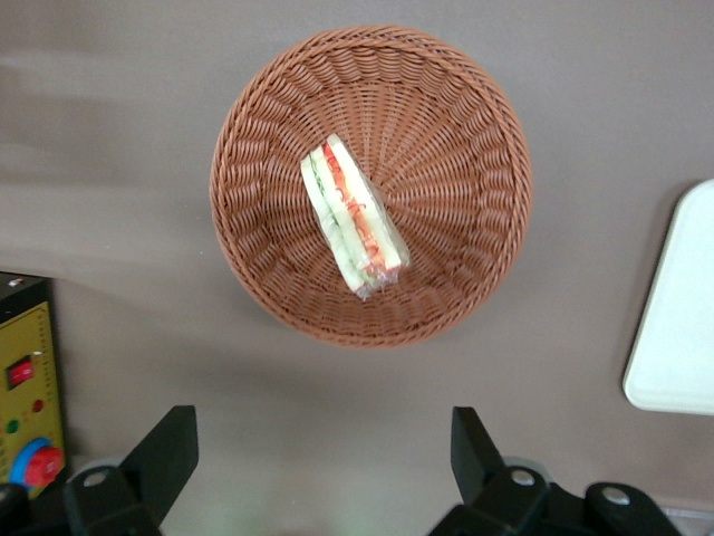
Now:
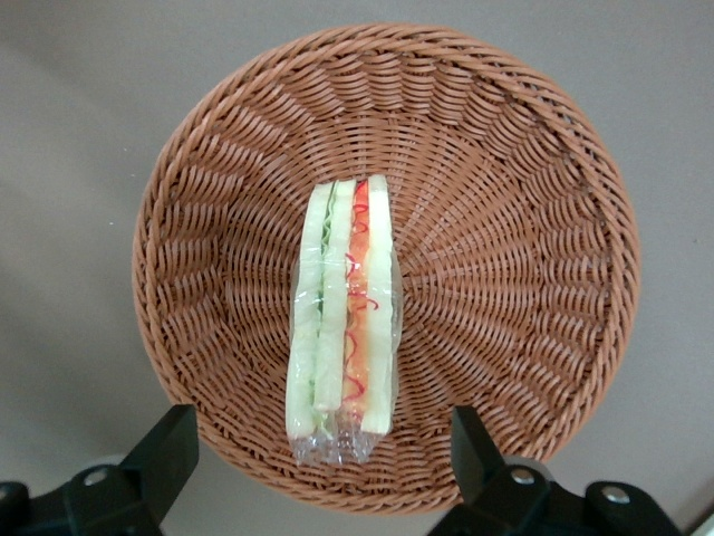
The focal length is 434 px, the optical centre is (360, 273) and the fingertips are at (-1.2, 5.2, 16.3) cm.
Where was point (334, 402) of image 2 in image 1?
[366, 262]
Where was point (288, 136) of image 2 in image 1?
[270, 143]
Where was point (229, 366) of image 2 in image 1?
[312, 295]
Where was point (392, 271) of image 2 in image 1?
[365, 184]
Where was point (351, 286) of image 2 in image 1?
[347, 203]
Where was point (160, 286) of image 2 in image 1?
[249, 267]
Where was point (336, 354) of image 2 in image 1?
[355, 239]
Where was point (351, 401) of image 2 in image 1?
[375, 257]
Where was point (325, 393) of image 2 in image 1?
[359, 261]
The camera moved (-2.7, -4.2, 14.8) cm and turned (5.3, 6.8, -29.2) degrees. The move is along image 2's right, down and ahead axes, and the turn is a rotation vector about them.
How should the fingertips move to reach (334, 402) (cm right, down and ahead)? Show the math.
Same point in image 1: (366, 262)
Lens distortion: small
With the camera's turn undone = (366, 262) rotated by (-5.3, -6.8, 29.2) degrees = (311, 292)
Parallax in y = 292 − 402 = -110 px
Pixels from centre = 292 − 273 = 19 px
Depth = (focal length × move down − pixels from centre × move ahead) ÷ parallax = (434 × (-4.2) − 19 × 14.8) ÷ (-110) = (-1822.8 − 281.2) ÷ (-110) = -2104 ÷ (-110) = 19.1 cm
Right of the camera = (x − centre x) × depth ÷ focal length = (334 − 360) × 19.1 ÷ 434 = -1.1 cm
Down from the camera = (y − centre y) × depth ÷ focal length = (402 − 273) × 19.1 ÷ 434 = 5.7 cm
From the fingertips = (right, down, depth) − fingertips = (-1.1, 5.7, 19.1) − (-1.2, 5.2, 16.3) = (0.1, 0.5, 2.8) cm
Would closing now pinch that exact spot? no
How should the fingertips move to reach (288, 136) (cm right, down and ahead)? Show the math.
Same point in image 1: (270, 143)
Lens distortion: small
With the camera's turn undone = (270, 143) rotated by (-5.3, -6.8, 29.2) degrees = (286, 142)
Parallax in y = 142 − 136 = 6 px, too small to triangulate
Depth by eye ≈ 27.7 cm
Right of the camera = (x − centre x) × depth ÷ focal length = (288 − 360) × 27.7 ÷ 434 = -4.6 cm
Down from the camera = (y − centre y) × depth ÷ focal length = (136 − 273) × 27.7 ÷ 434 = -8.7 cm
From the fingertips = (right, down, depth) − fingertips = (-4.6, -8.7, 27.7) − (-1.2, 5.2, 16.3) = (-3.4, -13.9, 11.4) cm
Would closing now pinch that exact spot? no
